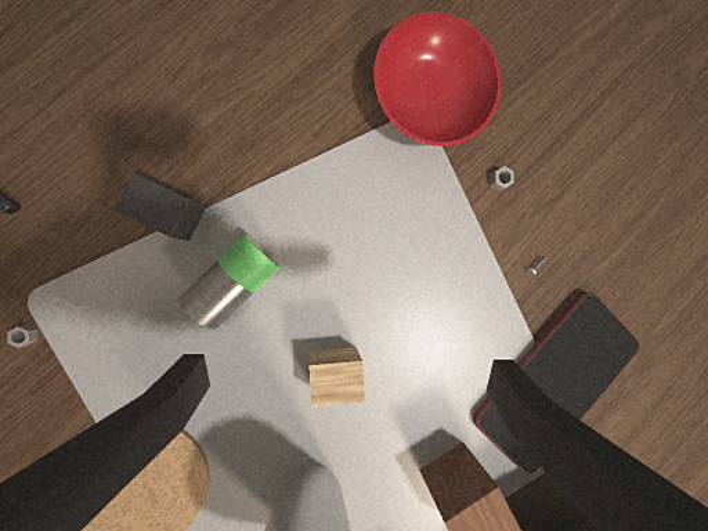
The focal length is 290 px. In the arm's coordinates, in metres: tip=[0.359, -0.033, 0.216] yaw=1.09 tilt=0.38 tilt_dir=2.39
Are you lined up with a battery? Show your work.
Battery: at (228, 282)
Where the gripper would land: (333, 312)
Error right in the picture ~ -0.070 m
Error up in the picture ~ 0.023 m
Picture right, in the arm's axes = (cos(yaw), sin(yaw)) = (cos(1.09), sin(1.09)) = (0.462, 0.887)
Picture up, in the arm's axes = (-sin(yaw), cos(yaw)) = (-0.887, 0.462)
Move = error right * picture right + error up * picture up = -0.070 * (0.462, 0.887) + 0.023 * (-0.887, 0.462) = (-0.053, -0.051) m
Target = tip + move = (0.359, -0.033) + (-0.053, -0.051) = (0.306, -0.084) m
Length of the move = sqrt((-0.053)**2 + (-0.051)**2) = 0.074 m
Lined up (within 0.02 m)? 0.074 >= 0.02, so no
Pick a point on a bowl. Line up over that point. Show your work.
Bowl: at (437, 79)
Where the gripper would land: (333, 312)
Error right in the picture ~ 0.078 m
Error up in the picture ~ 0.187 m
Picture right, in the arm's axes = (cos(yaw), sin(yaw)) = (cos(1.09), sin(1.09)) = (0.462, 0.887)
Picture up, in the arm's axes = (-sin(yaw), cos(yaw)) = (-0.887, 0.462)
Move = error right * picture right + error up * picture up = 0.078 * (0.462, 0.887) + 0.187 * (-0.887, 0.462) = (-0.130, 0.156) m
Target = tip + move = (0.359, -0.033) + (-0.130, 0.156) = (0.229, 0.123) m
Length of the move = sqrt((-0.130)**2 + 0.156**2) = 0.203 m
Lined up to begin with (within 0.02 m)? 0.203 >= 0.02, so no
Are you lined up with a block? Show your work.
Block: at (336, 376)
Where the gripper would land: (333, 312)
Error right in the picture ~ 0.001 m
Error up in the picture ~ -0.039 m
Picture right, in the arm's axes = (cos(yaw), sin(yaw)) = (cos(1.09), sin(1.09)) = (0.462, 0.887)
Picture up, in the arm's axes = (-sin(yaw), cos(yaw)) = (-0.887, 0.462)
Move = error right * picture right + error up * picture up = 0.001 * (0.462, 0.887) + (-0.039) * (-0.887, 0.462) = (0.035, -0.017) m
Target = tip + move = (0.359, -0.033) + (0.035, -0.017) = (0.394, -0.050) m
Length of the move = sqrt(0.035**2 + (-0.017)**2) = 0.039 m
Lined up (within 0.02 m)? 0.039 >= 0.02, so no
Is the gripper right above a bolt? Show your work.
Bolt: at (533, 270)
Where the gripper would land: (333, 312)
Error right in the picture ~ 0.166 m
Error up in the picture ~ 0.037 m
Picture right, in the arm's axes = (cos(yaw), sin(yaw)) = (cos(1.09), sin(1.09)) = (0.462, 0.887)
Picture up, in the arm's axes = (-sin(yaw), cos(yaw)) = (-0.887, 0.462)
Move = error right * picture right + error up * picture up = 0.166 * (0.462, 0.887) + 0.037 * (-0.887, 0.462) = (0.044, 0.164) m
Target = tip + move = (0.359, -0.033) + (0.044, 0.164) = (0.403, 0.131) m
Length of the move = sqrt(0.044**2 + 0.164**2) = 0.170 m
Lined up (within 0.02 m)? 0.170 >= 0.02, so no
